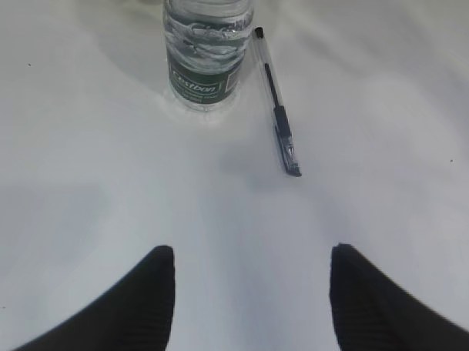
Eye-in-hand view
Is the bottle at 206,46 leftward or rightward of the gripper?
Pretty sure it's left.
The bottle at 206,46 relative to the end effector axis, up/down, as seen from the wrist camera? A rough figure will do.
That's 6 cm up, gripper frame.
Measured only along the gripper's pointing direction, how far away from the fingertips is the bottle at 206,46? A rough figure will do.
Something like 16 cm.
